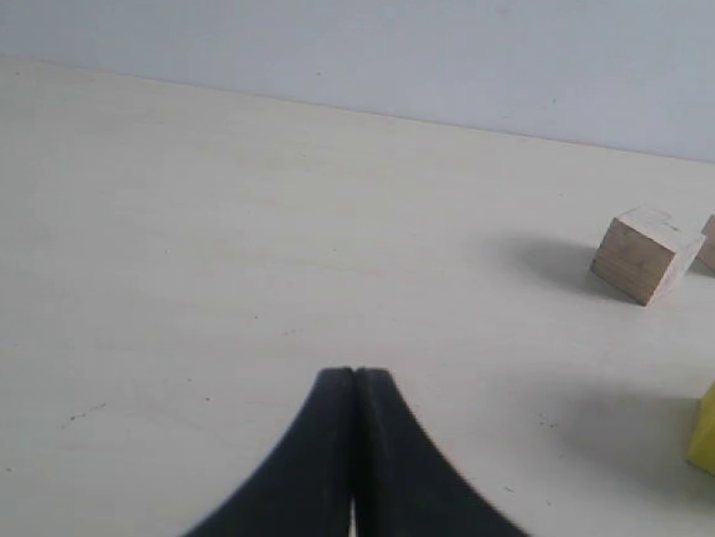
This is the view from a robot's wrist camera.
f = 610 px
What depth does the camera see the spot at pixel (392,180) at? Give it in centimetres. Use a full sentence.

From the viewpoint of this photo, the spot at pixel (392,180) is 55.2 cm away.

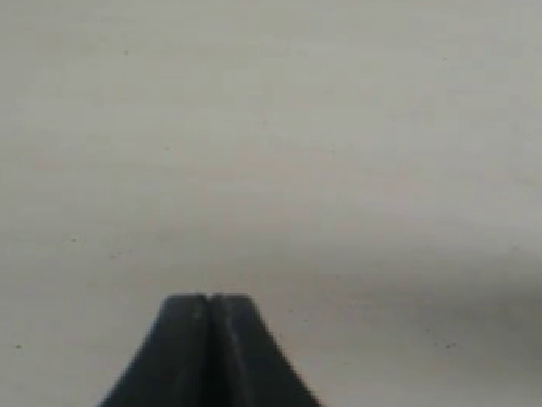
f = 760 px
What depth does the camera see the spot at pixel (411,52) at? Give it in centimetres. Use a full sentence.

From the viewpoint of this photo, the spot at pixel (411,52) is 58.8 cm away.

